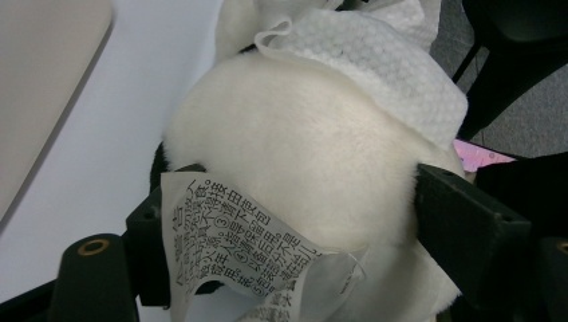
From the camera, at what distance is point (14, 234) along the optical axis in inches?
7.94

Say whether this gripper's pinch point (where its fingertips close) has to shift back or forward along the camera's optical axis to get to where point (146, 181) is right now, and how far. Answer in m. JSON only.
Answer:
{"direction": "forward", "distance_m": 0.105}

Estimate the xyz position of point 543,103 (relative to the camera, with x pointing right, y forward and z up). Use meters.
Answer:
(0.949, 1.056, 0.210)

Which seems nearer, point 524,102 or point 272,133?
point 272,133

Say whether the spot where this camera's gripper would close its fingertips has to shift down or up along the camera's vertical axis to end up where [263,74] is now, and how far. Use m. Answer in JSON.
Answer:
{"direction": "up", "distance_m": 0.036}

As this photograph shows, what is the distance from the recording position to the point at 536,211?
301 mm

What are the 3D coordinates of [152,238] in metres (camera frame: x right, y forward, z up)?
(-0.031, 0.067, -0.018)

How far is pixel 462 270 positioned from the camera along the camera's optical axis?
7.1 cm

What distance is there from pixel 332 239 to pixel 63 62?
240 mm

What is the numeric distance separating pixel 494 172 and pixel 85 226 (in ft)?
1.45

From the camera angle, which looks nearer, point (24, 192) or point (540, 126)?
point (24, 192)

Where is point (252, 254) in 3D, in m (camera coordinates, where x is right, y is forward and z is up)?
(-0.009, 0.081, -0.026)

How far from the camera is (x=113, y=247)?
63 millimetres

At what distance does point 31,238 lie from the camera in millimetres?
201

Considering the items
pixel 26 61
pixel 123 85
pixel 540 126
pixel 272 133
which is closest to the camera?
pixel 272 133

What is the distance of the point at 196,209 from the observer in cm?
7.6

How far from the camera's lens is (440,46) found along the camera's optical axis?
1137mm

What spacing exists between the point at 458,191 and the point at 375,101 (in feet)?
0.12

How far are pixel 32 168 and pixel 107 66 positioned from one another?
0.326 feet

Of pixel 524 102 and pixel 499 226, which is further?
pixel 524 102

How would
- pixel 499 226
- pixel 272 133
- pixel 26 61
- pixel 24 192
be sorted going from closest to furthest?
pixel 499 226, pixel 272 133, pixel 26 61, pixel 24 192

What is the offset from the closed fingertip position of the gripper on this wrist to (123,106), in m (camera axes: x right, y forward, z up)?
(-0.141, 0.123, 0.052)

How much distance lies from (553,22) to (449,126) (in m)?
0.26

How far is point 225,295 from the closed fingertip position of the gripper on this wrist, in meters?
0.13

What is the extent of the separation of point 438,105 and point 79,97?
0.26 m

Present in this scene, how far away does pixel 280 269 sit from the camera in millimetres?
80

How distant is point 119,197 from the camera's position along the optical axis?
8.42 inches
